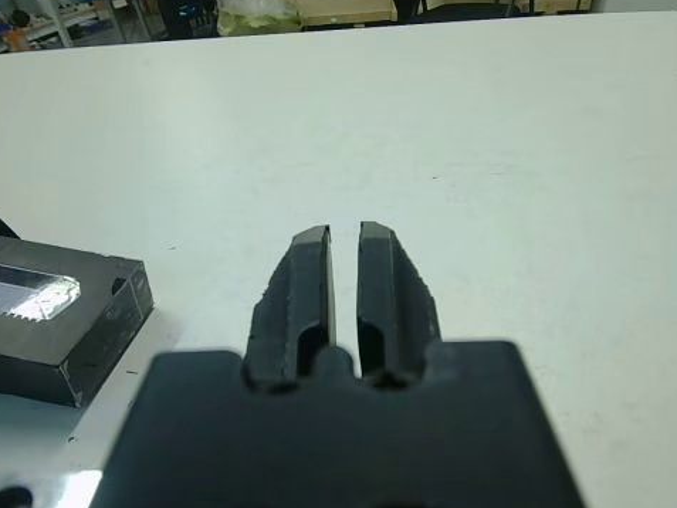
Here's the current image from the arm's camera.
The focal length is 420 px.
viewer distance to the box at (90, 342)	6.0 inches.
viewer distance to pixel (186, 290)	7.8 inches.
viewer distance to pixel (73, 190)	11.6 inches.
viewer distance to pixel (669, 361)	5.4 inches.
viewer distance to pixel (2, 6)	140.4 inches.
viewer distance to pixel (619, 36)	16.9 inches.
